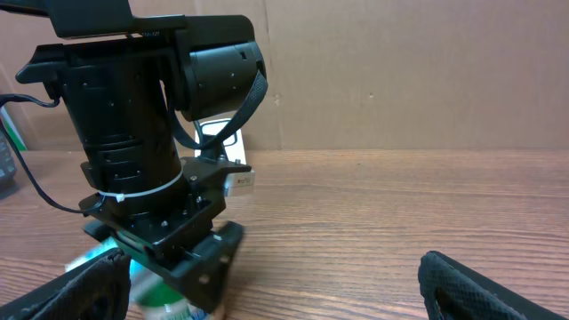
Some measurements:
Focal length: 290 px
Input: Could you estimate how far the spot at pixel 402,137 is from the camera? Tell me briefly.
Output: About 583 millimeters.
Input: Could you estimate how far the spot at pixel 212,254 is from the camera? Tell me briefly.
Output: About 199 millimeters.
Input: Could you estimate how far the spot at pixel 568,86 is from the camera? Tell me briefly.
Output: About 479 millimeters.
